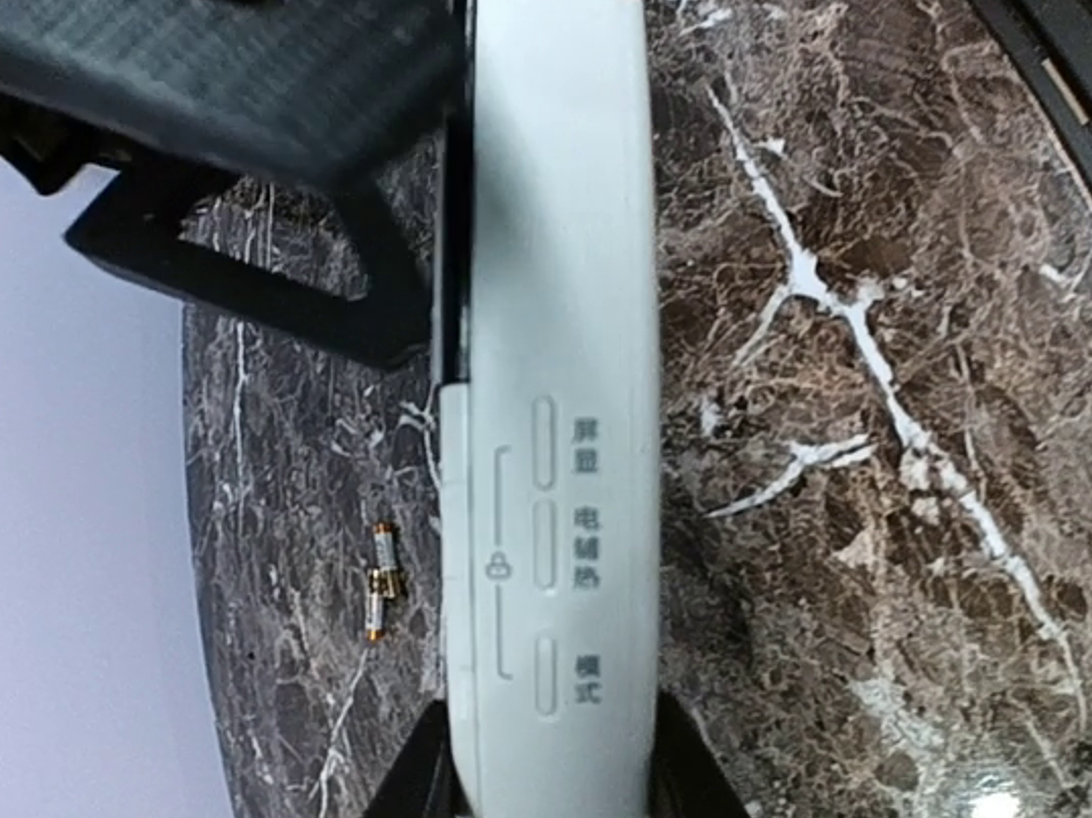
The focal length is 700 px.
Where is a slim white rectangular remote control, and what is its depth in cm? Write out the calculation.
Pixel: (547, 283)
Opposite edges: (441, 412), (658, 412)
Size in the image = 658 - 441 = 217 px
Real size ≈ 2.4 cm
Depth = focal length × real size / size in the image = 700 × 2.4 / 217 = 7.7 cm
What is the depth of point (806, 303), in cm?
24.9
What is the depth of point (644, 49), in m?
0.08
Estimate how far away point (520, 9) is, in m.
0.08
